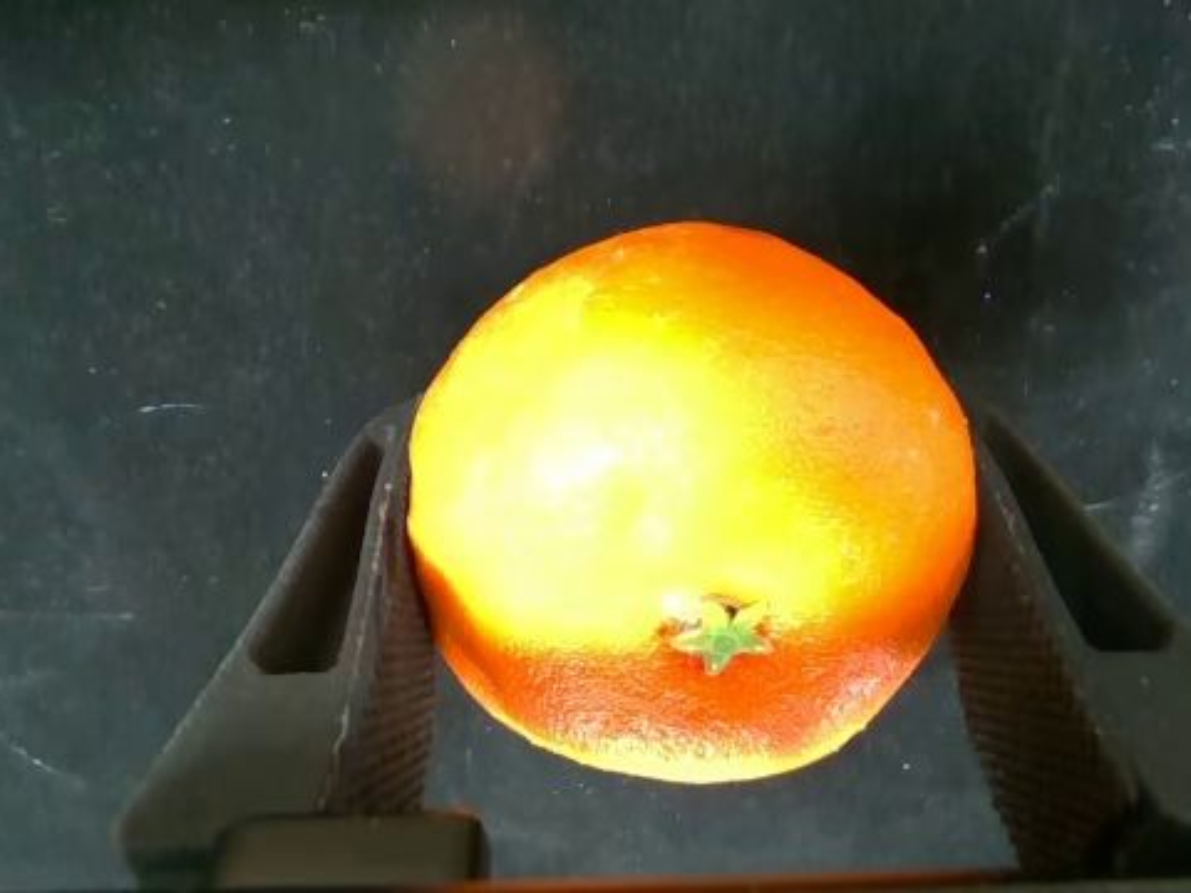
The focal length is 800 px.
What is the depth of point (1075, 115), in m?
0.11
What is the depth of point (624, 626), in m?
0.08
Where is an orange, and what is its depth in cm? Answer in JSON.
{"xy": [691, 499], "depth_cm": 7.5}
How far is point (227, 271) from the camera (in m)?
0.12
